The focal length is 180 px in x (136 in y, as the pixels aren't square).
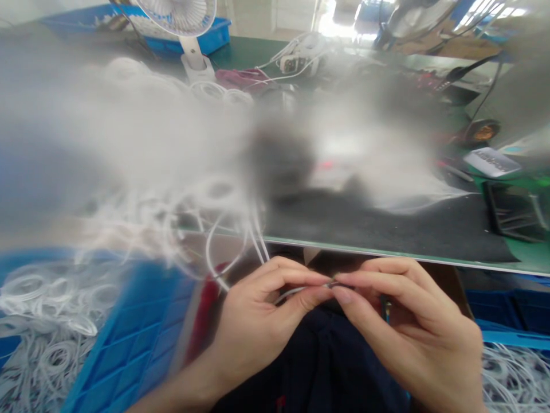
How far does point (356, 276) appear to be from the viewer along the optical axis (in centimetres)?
14.1

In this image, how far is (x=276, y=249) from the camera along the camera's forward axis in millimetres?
485

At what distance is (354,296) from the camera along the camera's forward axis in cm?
13.8

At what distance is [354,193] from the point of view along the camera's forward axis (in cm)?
33.5

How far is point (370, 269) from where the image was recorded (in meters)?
0.155

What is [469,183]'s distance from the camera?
1.189ft

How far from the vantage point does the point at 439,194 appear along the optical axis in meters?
0.338

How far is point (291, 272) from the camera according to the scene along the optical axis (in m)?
0.171

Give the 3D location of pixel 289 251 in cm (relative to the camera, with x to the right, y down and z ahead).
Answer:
(3.9, 16.3, 48.9)

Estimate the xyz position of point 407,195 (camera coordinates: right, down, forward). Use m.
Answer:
(0.256, -0.029, 0.336)

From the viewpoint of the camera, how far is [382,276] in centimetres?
13.4

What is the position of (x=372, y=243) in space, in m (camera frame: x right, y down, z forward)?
(0.165, 0.082, 0.295)
